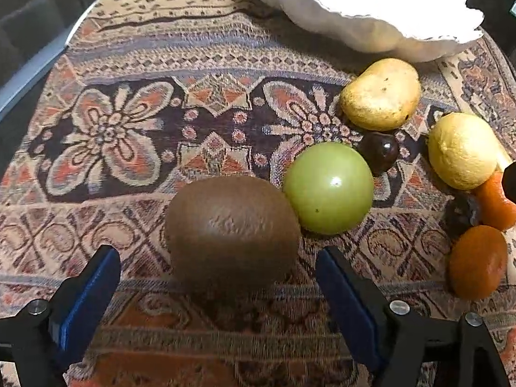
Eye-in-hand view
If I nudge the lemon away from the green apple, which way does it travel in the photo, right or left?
Right
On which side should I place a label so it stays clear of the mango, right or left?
Left
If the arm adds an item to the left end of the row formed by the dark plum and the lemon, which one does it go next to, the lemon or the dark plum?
The dark plum
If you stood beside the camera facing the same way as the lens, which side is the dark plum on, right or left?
Right
